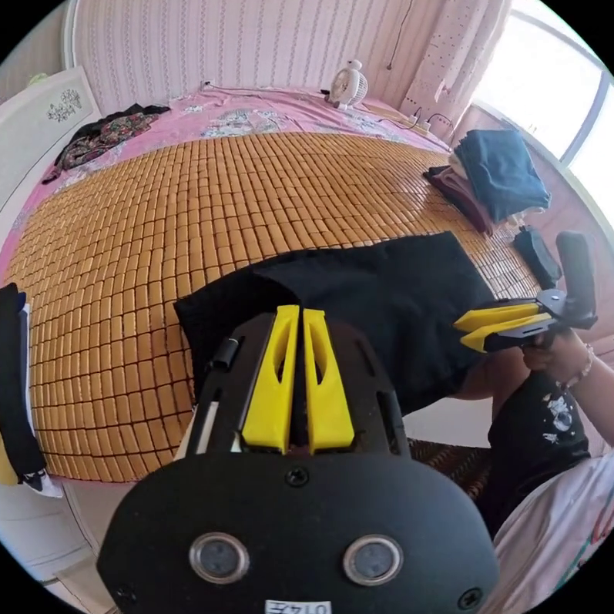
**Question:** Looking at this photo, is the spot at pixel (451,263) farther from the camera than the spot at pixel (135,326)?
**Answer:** yep

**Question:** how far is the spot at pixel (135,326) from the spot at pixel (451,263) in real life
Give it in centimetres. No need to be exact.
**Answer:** Approximately 54 cm.

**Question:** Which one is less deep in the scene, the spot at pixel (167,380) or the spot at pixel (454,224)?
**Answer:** The closer one is the spot at pixel (167,380).

